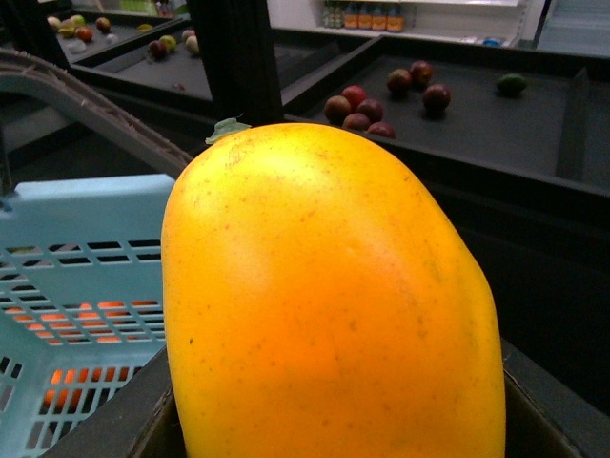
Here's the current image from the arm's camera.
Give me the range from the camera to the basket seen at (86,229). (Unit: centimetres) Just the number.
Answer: 25.2
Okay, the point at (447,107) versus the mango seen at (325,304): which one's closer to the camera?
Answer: mango seen at (325,304)
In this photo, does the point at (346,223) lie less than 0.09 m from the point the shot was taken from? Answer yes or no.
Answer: Yes.
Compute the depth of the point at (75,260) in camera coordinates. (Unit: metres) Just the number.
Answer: 0.281
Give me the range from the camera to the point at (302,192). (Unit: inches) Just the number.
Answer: 2.5
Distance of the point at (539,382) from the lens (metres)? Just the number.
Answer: 0.071
